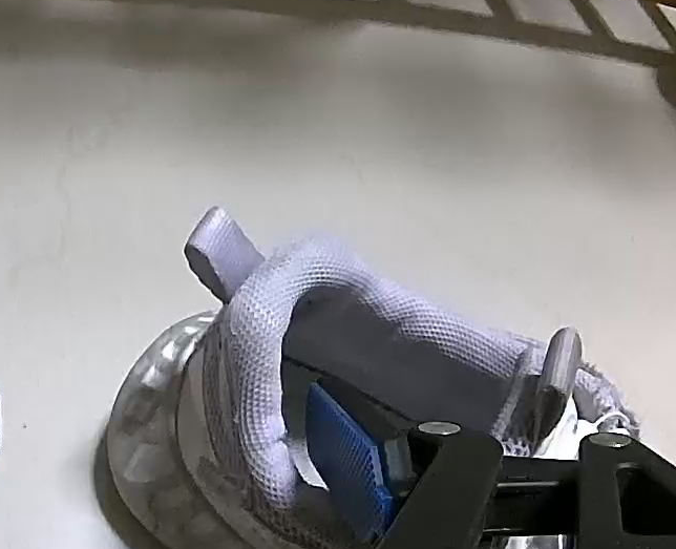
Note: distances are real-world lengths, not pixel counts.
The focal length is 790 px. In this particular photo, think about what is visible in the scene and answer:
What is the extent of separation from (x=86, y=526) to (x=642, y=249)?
0.252 meters

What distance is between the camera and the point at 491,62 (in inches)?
14.94

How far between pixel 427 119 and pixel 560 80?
97mm

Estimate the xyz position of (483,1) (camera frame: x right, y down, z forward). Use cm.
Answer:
(8.6, -14.7, 41.4)

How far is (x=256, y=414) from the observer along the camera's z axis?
0.145 metres

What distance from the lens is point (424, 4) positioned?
1.298 feet

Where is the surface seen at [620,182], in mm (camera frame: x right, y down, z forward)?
(135, -40, 353)

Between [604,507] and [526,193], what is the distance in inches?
10.04

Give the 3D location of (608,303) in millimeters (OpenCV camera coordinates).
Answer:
(110, 13, 304)

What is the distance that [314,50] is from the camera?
13.57 inches

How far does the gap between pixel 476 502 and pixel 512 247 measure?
22.7 cm

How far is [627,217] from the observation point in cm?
33.8

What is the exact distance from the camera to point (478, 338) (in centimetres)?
15.1

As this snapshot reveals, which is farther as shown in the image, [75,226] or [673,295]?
[673,295]

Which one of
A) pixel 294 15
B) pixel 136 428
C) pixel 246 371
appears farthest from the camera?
pixel 294 15

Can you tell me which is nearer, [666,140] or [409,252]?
[409,252]

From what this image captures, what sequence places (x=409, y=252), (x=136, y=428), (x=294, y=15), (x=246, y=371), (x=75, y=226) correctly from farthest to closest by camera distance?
(x=294, y=15) → (x=409, y=252) → (x=75, y=226) → (x=136, y=428) → (x=246, y=371)

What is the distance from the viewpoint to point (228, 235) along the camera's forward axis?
0.503ft

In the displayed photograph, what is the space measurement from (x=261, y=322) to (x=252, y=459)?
0.085 ft

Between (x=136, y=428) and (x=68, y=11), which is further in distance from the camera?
(x=68, y=11)

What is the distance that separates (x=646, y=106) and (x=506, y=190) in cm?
13.6

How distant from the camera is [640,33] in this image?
0.452 m

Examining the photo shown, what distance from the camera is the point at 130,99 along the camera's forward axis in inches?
11.65
